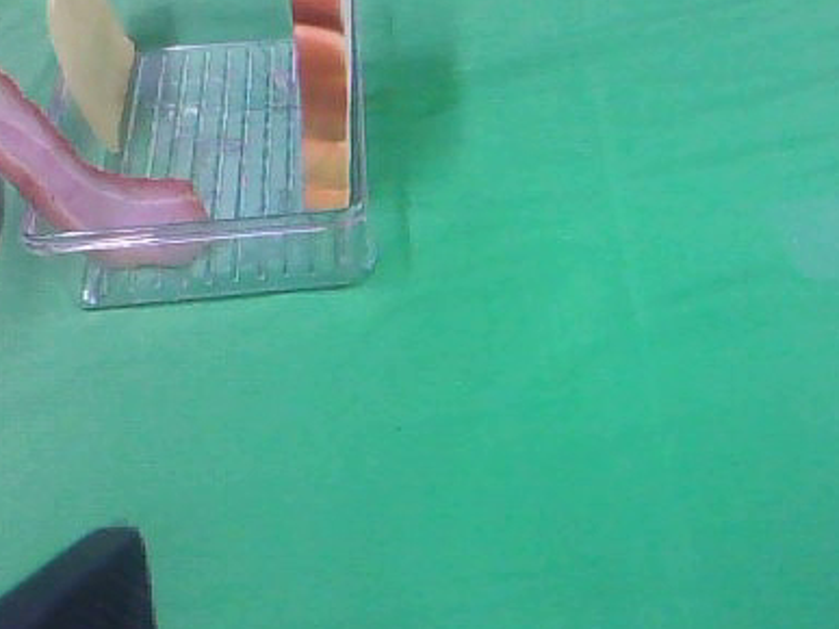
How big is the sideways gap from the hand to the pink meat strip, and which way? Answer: The arm's lateral step to align the jaws with the pink meat strip is 7.2 inches to the left.
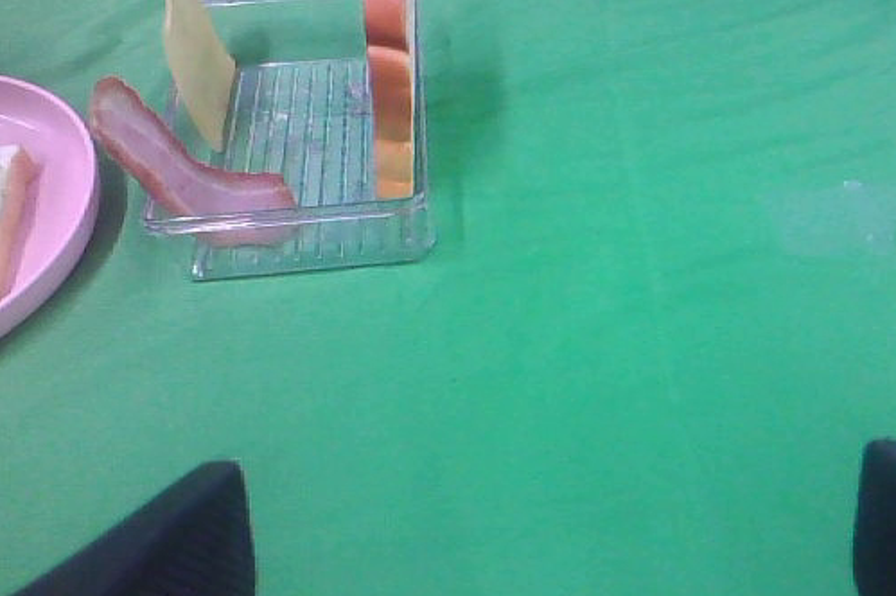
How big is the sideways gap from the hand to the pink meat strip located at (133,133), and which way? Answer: The arm's lateral step to align the jaws with the pink meat strip located at (133,133) is 7.2 inches to the left.
